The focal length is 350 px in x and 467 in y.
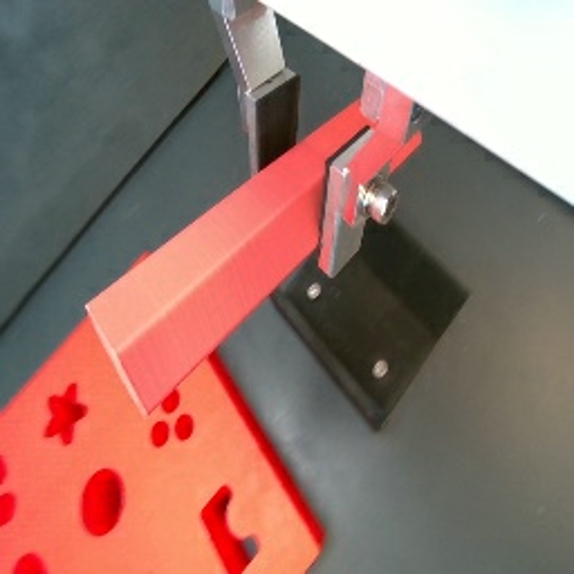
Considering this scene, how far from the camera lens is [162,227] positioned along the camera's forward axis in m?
0.375

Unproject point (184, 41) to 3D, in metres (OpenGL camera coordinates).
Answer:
(-0.105, 0.206, -0.386)

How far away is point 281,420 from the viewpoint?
0.302 meters

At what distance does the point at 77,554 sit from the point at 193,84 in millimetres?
357

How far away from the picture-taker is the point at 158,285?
101 millimetres

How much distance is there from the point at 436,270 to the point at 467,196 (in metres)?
0.087

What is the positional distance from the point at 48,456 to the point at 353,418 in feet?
0.820

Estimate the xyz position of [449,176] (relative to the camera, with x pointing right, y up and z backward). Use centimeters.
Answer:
(15.9, 8.0, -32.8)

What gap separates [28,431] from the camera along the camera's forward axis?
29.0 cm

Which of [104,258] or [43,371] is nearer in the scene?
[43,371]

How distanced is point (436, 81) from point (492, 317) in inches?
10.50

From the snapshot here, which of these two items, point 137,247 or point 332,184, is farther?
point 137,247

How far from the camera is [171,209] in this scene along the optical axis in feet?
1.241

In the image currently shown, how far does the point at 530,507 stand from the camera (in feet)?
0.832

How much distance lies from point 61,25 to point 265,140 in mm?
328

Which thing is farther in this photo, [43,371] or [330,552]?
[43,371]

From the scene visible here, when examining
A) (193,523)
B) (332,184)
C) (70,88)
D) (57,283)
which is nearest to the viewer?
(332,184)

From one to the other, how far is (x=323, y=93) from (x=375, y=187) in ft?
0.970

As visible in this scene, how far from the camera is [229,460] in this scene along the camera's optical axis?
0.832 feet

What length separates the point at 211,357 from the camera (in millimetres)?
293

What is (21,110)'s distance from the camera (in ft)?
1.125

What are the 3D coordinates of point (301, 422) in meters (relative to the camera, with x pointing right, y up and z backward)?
(0.018, -0.085, -0.299)

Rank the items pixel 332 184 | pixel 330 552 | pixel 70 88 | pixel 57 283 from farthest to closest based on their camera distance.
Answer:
pixel 57 283, pixel 70 88, pixel 330 552, pixel 332 184
